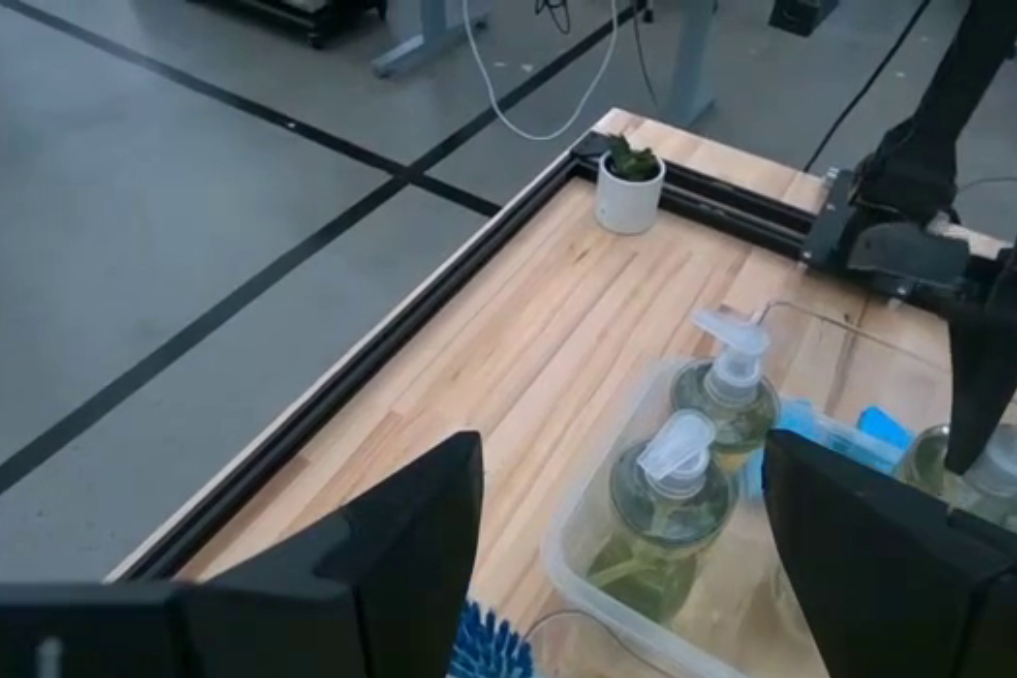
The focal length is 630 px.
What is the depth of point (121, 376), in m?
1.599
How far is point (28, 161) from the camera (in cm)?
213.0
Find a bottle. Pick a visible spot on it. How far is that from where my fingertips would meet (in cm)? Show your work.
Where the fingertips would meet: at (629, 465), depth ≈ 11.0 cm
Bottle: at (671, 491), depth ≈ 30.0 cm
Ahead = object depth - fingertip depth = 30.0 - 11.0 = 19.0 cm
Right of the fingertips ≈ 3.8 cm
Down from the fingertips ≈ 4.6 cm
Distance = √(ahead² + right² + down²) = √(19.0² + 3.8² + 4.6²) = 19.9 cm
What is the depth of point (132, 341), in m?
1.670
